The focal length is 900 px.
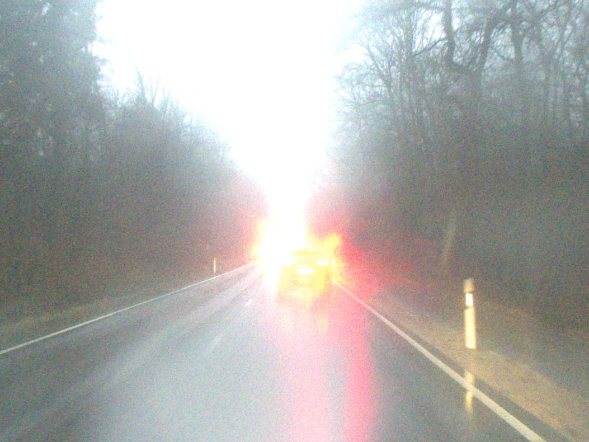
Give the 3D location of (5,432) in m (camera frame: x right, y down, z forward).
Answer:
(-2.41, 1.68, 7.60)

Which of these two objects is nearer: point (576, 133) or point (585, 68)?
point (576, 133)

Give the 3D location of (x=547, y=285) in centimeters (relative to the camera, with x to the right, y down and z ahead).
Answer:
(839, 202, 2958)

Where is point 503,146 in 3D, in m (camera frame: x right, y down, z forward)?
(9.23, -3.12, 39.64)

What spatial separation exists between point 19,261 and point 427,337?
2753cm

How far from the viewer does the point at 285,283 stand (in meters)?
27.6

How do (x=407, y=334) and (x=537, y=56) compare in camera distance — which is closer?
(x=407, y=334)

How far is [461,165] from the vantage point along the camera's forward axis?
128 ft

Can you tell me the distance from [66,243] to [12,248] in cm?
547

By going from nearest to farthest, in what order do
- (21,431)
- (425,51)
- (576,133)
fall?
1. (21,431)
2. (576,133)
3. (425,51)

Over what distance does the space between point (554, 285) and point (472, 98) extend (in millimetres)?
11738

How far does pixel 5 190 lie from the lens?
35683 mm

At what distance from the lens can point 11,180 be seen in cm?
3585

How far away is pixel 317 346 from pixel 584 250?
927 cm

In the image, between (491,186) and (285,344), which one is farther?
(491,186)

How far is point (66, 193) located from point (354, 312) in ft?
69.1

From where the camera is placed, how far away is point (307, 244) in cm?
2760

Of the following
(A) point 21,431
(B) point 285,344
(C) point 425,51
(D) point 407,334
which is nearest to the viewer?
(A) point 21,431

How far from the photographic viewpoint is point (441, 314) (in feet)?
47.2

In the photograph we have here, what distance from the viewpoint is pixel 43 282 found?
135 feet

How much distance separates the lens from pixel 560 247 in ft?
96.6

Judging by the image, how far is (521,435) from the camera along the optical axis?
7.74 m

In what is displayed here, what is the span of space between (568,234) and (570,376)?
22102mm
